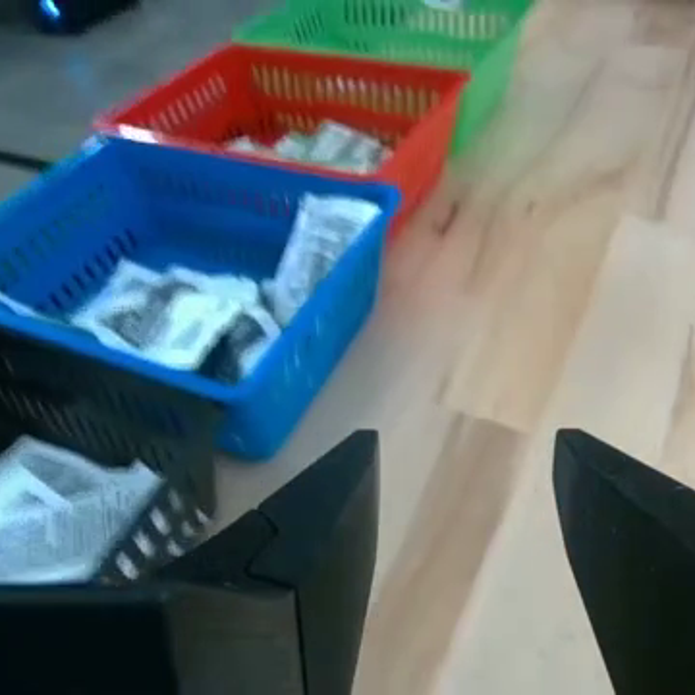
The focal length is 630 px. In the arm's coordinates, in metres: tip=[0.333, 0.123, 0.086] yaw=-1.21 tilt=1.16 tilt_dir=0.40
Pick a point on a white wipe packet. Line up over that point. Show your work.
White wipe packet: at (334, 219)
Going straight down, the gripper lands at: (488, 668)
Offset right in the picture: about -0.045 m
Offset up in the picture: about 0.150 m
Picture right, in the arm's axes = (cos(yaw), sin(yaw)) = (cos(-1.21), sin(-1.21)) = (0.353, -0.936)
Picture up, in the arm's axes = (-sin(yaw), cos(yaw)) = (0.936, 0.353)
Move = offset right * picture right + offset up * picture up = -0.045 * (0.353, -0.936) + 0.150 * (0.936, 0.353) = (0.125, 0.095) m
Goal = tip + move = (0.333, 0.123) + (0.125, 0.095) = (0.458, 0.218) m
Length of the move = sqrt(0.125^2 + 0.095^2) = 0.157 m
Already lined up (within 0.02 m)? 0.157 >= 0.02, so no
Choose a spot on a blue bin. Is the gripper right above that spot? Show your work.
Blue bin: at (159, 205)
Going straight down, the gripper lands at: (488, 668)
Offset right in the picture: about -0.138 m
Offset up in the picture: about 0.200 m
Picture right, in the arm's axes = (cos(yaw), sin(yaw)) = (cos(-1.21), sin(-1.21)) = (0.353, -0.936)
Picture up, in the arm's axes = (-sin(yaw), cos(yaw)) = (0.936, 0.353)
Move = offset right * picture right + offset up * picture up = -0.138 * (0.353, -0.936) + 0.200 * (0.936, 0.353) = (0.138, 0.200) m
Goal = tip + move = (0.333, 0.123) + (0.138, 0.200) = (0.471, 0.323) m
Length of the move = sqrt(0.138^2 + 0.200^2) = 0.243 m
Lined up (within 0.02 m)? 0.243 >= 0.02, so no
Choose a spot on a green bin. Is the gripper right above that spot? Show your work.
Green bin: at (385, 29)
Going straight down, the gripper lands at: (488, 668)
Offset right in the picture: about -0.033 m
Offset up in the picture: about 0.397 m
Picture right, in the arm's axes = (cos(yaw), sin(yaw)) = (cos(-1.21), sin(-1.21)) = (0.353, -0.936)
Picture up, in the arm's axes = (-sin(yaw), cos(yaw)) = (0.936, 0.353)
Move = offset right * picture right + offset up * picture up = -0.033 * (0.353, -0.936) + 0.397 * (0.936, 0.353) = (0.360, 0.171) m
Goal = tip + move = (0.333, 0.123) + (0.360, 0.171) = (0.693, 0.294) m
Length of the move = sqrt(0.360^2 + 0.171^2) = 0.399 m
Lined up (within 0.02 m)? 0.399 >= 0.02, so no
